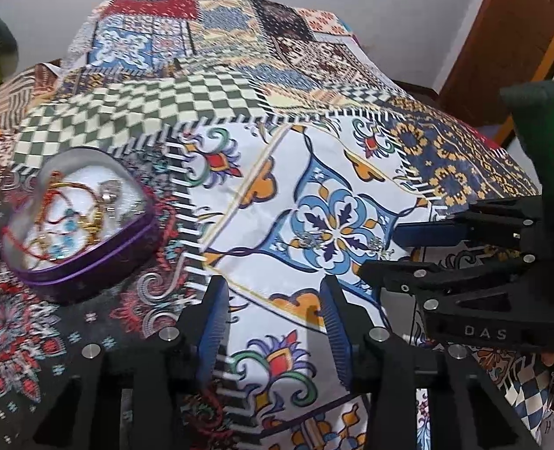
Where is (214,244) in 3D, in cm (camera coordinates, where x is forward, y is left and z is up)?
(16.3, 3.8, -1.2)

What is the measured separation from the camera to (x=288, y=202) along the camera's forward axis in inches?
7.41

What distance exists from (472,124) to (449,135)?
1933 mm

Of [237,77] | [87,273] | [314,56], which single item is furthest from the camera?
[314,56]

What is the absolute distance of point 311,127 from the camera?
212mm

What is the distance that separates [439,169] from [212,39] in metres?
0.492

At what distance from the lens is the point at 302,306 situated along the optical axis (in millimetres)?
152

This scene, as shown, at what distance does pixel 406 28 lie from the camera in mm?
1341

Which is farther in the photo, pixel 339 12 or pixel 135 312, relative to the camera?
pixel 339 12

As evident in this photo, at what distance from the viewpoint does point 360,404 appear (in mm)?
119

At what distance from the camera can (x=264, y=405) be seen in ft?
0.371

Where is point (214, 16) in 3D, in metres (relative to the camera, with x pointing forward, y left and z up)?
(0.497, 0.151, 0.500)

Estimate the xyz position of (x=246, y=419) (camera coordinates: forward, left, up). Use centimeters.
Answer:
(10.6, 1.4, -9.5)

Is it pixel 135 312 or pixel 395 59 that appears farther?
pixel 395 59

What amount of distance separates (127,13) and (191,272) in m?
0.612

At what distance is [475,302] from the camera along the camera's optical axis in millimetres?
91

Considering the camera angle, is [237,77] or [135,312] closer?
[135,312]

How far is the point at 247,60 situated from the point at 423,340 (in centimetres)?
39.9

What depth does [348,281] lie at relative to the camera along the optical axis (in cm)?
16.8

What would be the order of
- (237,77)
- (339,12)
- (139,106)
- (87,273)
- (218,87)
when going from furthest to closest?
(339,12)
(237,77)
(218,87)
(139,106)
(87,273)

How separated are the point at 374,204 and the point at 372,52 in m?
1.838

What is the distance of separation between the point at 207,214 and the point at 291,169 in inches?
2.70

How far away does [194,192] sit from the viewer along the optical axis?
18.2 centimetres
